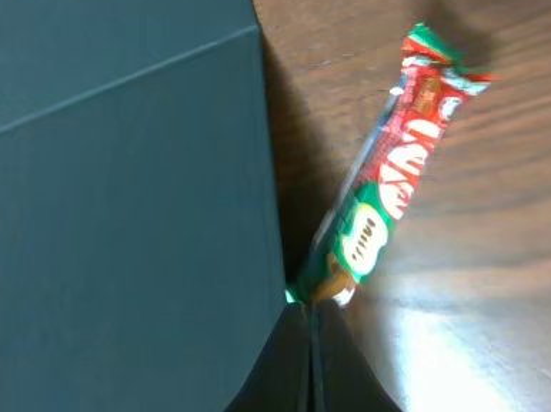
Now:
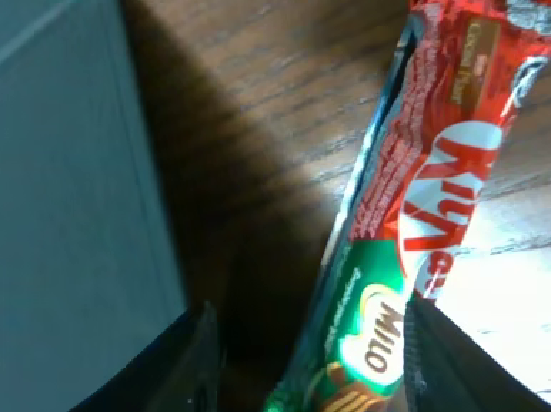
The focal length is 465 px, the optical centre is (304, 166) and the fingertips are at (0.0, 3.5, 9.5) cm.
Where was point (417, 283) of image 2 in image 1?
[388, 207]
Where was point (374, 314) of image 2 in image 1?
[362, 225]
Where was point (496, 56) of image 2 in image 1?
[438, 94]
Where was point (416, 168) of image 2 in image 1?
[395, 142]
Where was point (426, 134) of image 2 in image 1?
[403, 125]
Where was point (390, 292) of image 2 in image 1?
[373, 212]
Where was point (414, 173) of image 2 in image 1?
[395, 144]
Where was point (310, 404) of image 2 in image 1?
[314, 283]
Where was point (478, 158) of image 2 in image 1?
[427, 141]
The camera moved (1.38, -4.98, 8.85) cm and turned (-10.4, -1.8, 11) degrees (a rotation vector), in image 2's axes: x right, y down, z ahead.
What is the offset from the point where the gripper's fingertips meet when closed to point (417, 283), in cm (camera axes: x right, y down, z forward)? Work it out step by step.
In image 1: (388, 207)
Lens distortion: small
Corrected for the turn = (388, 207) rotated by (10.4, 1.8, -11) degrees = (402, 104)
Parallax in y = 104 − 283 = -179 px
Pixels from centre = 104 − 166 = -62 px
Depth = (focal length × move down − pixels from centre × move ahead) / parallax = (465 × (-4.98) − (-62) × 8.85) / (-179) = (-2315.7 − (-548.7)) / (-179) = -1767 / (-179) = 9.9 cm
Right of the camera = (x − centre x) × depth / focal length = (417 − 304) × 9.9 / 465 = 2.4 cm
Down from the camera = (y − centre y) × depth / focal length = (283 − 166) × 9.9 / 465 = 2.5 cm
Offset = (right, down, depth) − fingertips = (2.4, 2.5, 9.9) − (0.0, 3.5, 9.5) = (2.4, -1.0, 0.4) cm
Is that point where the fingertips would close? maybe
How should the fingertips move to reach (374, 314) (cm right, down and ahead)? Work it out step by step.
In image 1: (362, 225)
Lens distortion: small
Corrected for the turn = (362, 225) rotated by (10.4, 1.8, -11) degrees = (379, 127)
Parallax in y = 127 − 314 = -187 px
Pixels from centre = 127 − 166 = -39 px
Depth = (focal length × move down − pixels from centre × move ahead) / parallax = (465 × (-4.98) − (-39) × 8.85) / (-187) = (-2315.7 − (-345.15)) / (-187) = -1970.55 / (-187) = 10.5 cm
Right of the camera = (x − centre x) × depth / focal length = (374 − 304) × 10.5 / 465 = 1.6 cm
Down from the camera = (y − centre y) × depth / focal length = (314 − 166) × 10.5 / 465 = 3.3 cm
Offset = (right, down, depth) − fingertips = (1.6, 3.3, 10.5) − (0.0, 3.5, 9.5) = (1.6, -0.2, 1.0) cm
Is that point where the fingertips would close? maybe
